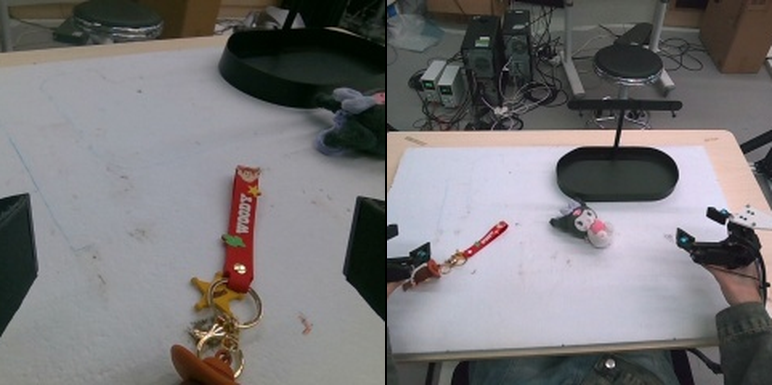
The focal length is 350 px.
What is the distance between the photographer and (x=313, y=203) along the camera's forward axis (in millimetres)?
279

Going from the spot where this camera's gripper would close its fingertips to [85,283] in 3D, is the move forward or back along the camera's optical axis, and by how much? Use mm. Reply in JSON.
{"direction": "forward", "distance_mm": 69}

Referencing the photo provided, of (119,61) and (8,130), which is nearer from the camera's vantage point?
(8,130)

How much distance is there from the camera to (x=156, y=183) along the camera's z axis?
25.7 centimetres

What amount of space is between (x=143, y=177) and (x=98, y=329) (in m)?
0.123

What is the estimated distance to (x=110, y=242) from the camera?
0.206m

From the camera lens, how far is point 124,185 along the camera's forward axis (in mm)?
248

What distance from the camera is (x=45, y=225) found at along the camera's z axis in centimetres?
20.5

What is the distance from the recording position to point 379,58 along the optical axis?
0.561 metres

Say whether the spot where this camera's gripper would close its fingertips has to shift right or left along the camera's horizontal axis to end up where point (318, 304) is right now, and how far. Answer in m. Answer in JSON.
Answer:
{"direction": "right", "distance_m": 0.073}

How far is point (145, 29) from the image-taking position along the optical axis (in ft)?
3.795

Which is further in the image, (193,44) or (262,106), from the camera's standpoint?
(193,44)

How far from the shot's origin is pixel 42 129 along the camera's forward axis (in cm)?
27.8

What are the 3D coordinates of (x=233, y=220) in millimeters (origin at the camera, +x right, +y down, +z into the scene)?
(27, 19, 237)

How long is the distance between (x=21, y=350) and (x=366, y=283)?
0.465 ft

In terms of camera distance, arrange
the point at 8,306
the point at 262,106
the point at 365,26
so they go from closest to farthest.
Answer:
1. the point at 8,306
2. the point at 262,106
3. the point at 365,26

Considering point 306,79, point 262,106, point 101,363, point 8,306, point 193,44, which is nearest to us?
point 8,306

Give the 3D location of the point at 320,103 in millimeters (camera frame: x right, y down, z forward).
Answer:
(134, -95, 386)

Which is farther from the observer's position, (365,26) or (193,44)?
(365,26)

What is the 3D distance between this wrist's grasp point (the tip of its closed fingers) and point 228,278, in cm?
10.2

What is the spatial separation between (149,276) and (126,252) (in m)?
0.021

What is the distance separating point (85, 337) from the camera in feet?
0.528

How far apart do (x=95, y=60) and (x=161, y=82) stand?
90mm

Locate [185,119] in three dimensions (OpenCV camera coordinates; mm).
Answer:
(-8, -71, 338)

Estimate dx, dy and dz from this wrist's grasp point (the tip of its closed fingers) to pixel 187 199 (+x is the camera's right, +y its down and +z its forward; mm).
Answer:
(-3, -1, 138)

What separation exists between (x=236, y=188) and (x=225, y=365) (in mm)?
127
